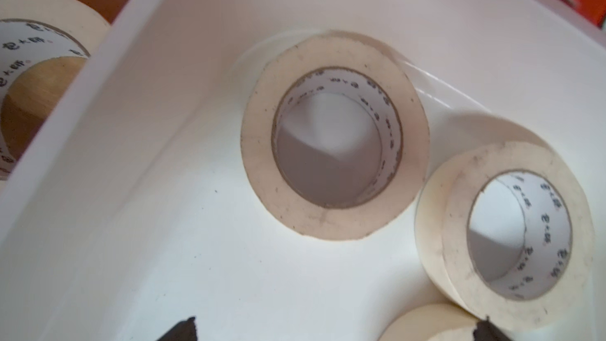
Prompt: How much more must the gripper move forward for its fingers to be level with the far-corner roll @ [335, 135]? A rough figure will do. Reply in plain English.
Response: Something like 5 inches.

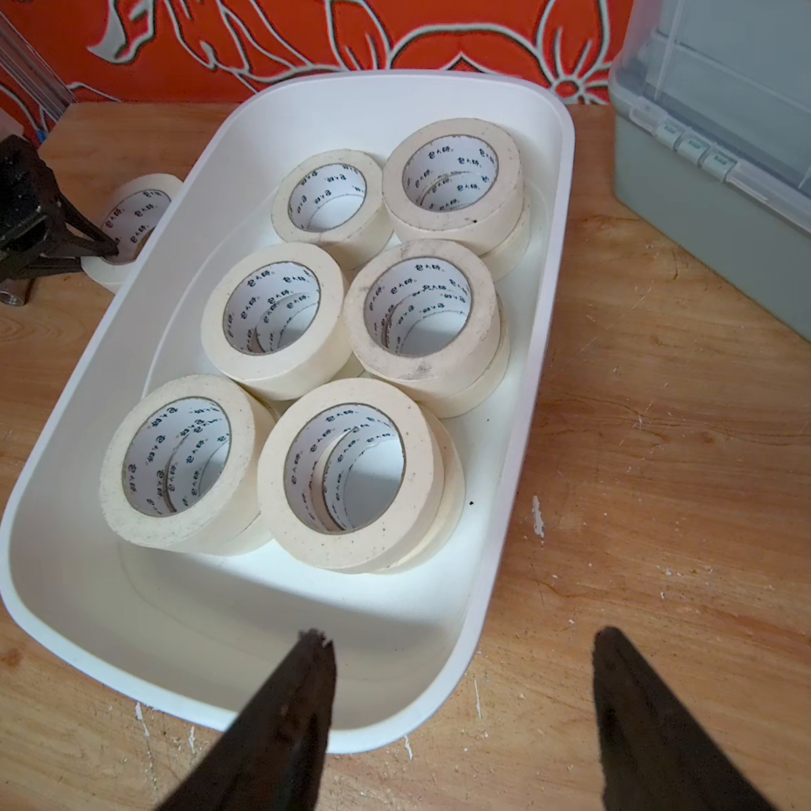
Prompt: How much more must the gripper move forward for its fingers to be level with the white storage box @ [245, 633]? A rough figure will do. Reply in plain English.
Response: Something like 6 inches.

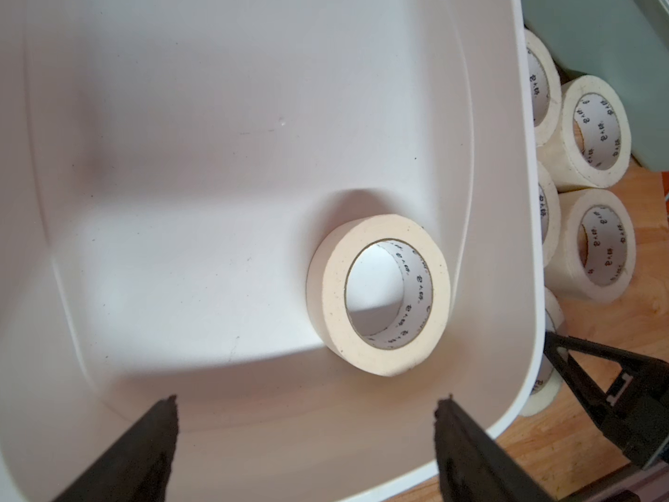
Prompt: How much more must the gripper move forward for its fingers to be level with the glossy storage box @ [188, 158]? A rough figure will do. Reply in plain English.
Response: Something like 7 inches.

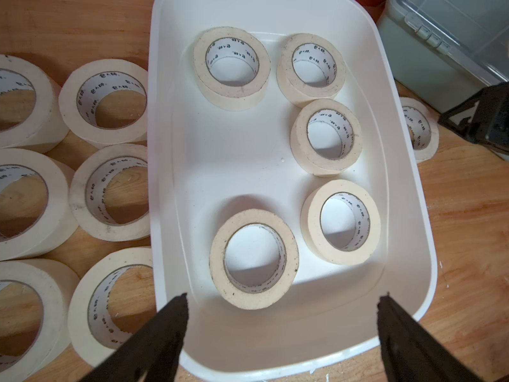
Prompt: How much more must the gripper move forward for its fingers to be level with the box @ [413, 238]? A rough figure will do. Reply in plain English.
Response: Something like 7 inches.

